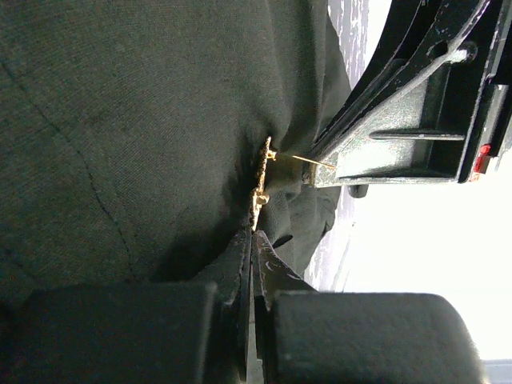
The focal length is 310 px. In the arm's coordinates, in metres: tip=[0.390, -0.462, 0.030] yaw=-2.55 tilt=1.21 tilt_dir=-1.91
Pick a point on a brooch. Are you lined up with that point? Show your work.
Brooch: pixel (260, 180)
Where the gripper would land if it went straight down: (244, 233)
Gap right in the picture: about 0.007 m
Gap up in the picture: about 0.025 m
Picture right, in the arm's axes = (cos(yaw), sin(yaw)) = (cos(-2.55), sin(-2.55)) = (-0.830, -0.558)
Picture up, in the arm's axes = (-sin(yaw), cos(yaw)) = (0.558, -0.830)
Move = gap right * picture right + gap up * picture up = 0.007 * (-0.830, -0.558) + 0.025 * (0.558, -0.830) = (0.008, -0.025) m
New position = tip + move = (0.390, -0.462) + (0.008, -0.025) = (0.398, -0.487) m
Length of the move = sqrt(0.008^2 + (-0.025)^2) = 0.026 m
Lined up (within 0.02 m)? 0.026 >= 0.02, so no
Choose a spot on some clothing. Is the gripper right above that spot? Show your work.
Clothing: pixel (119, 120)
Where the gripper would land if it went straight down: (244, 233)
Gap right in the picture: about -0.070 m
Gap up in the picture: about 0.055 m
Picture right, in the arm's axes = (cos(yaw), sin(yaw)) = (cos(-2.55), sin(-2.55)) = (-0.830, -0.558)
Picture up, in the arm's axes = (-sin(yaw), cos(yaw)) = (0.558, -0.830)
Move = gap right * picture right + gap up * picture up = -0.070 * (-0.830, -0.558) + 0.055 * (0.558, -0.830) = (0.089, -0.007) m
New position = tip + move = (0.390, -0.462) + (0.089, -0.007) = (0.479, -0.469) m
Length of the move = sqrt(0.089^2 + (-0.007)^2) = 0.089 m
Lined up (within 0.02 m)? 0.089 >= 0.02, so no
